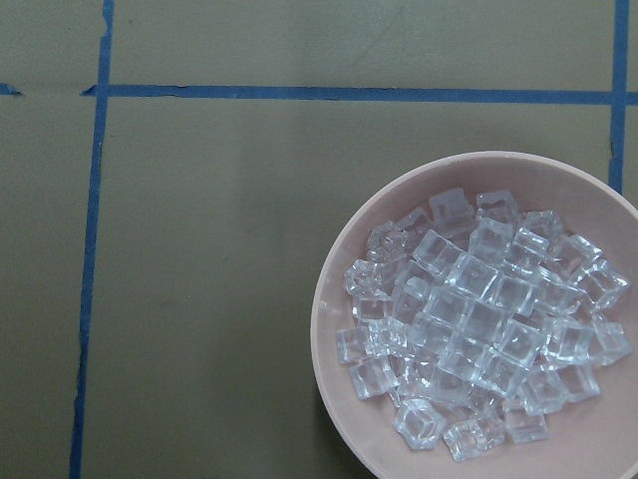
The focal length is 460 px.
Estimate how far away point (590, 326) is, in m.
0.29
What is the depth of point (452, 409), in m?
0.30
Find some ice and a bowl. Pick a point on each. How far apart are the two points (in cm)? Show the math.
Ice: pixel (417, 423), depth ≈ 29.7 cm
Bowl: pixel (592, 443), depth ≈ 27.2 cm
Offset across the image ≈ 9.9 cm
Depth offset = 29.7 - 27.2 = 2.5 cm
Distance = sqrt(offset across the image^2 + depth offset^2) = sqrt(9.9^2 + 2.5^2) = 10.2 cm
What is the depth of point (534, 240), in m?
0.29
